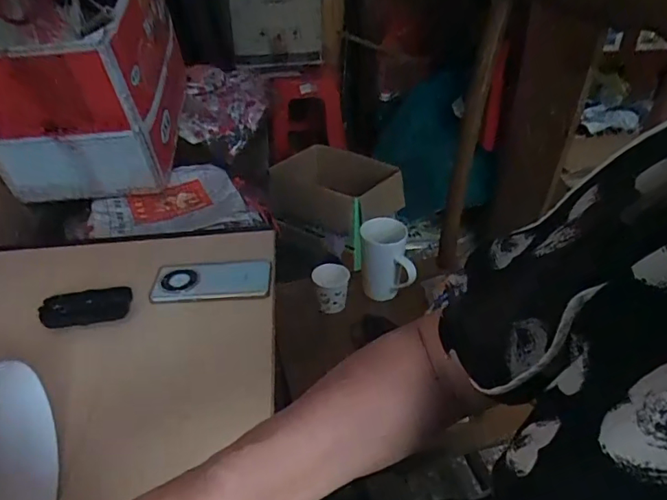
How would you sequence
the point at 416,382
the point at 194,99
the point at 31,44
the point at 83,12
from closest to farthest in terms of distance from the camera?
the point at 416,382 → the point at 83,12 → the point at 31,44 → the point at 194,99

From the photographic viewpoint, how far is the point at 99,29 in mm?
874

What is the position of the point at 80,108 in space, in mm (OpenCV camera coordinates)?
(-508, -283, 1010)

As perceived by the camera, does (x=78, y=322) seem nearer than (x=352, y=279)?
Yes

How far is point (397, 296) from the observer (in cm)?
98.2

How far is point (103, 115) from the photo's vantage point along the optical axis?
3.382ft

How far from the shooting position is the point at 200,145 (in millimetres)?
1488

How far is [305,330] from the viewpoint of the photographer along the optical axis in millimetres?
920

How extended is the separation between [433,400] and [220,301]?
398 millimetres

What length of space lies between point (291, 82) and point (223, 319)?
6.029ft

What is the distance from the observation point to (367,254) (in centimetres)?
95.7

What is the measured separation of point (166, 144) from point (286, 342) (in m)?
0.668

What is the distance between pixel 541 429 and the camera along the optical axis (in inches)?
9.94

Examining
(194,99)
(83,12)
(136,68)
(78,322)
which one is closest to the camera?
(78,322)

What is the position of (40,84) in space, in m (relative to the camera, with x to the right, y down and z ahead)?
(-0.560, -0.315, 0.962)

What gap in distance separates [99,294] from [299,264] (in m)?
0.984

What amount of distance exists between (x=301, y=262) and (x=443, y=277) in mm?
709

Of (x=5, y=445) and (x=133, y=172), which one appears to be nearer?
(x=5, y=445)

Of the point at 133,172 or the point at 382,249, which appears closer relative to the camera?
the point at 382,249

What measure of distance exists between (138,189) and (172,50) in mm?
338

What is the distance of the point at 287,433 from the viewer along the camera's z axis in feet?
0.957

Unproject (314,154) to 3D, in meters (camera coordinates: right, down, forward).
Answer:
(-0.068, -0.338, 1.791)

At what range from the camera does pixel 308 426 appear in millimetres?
303
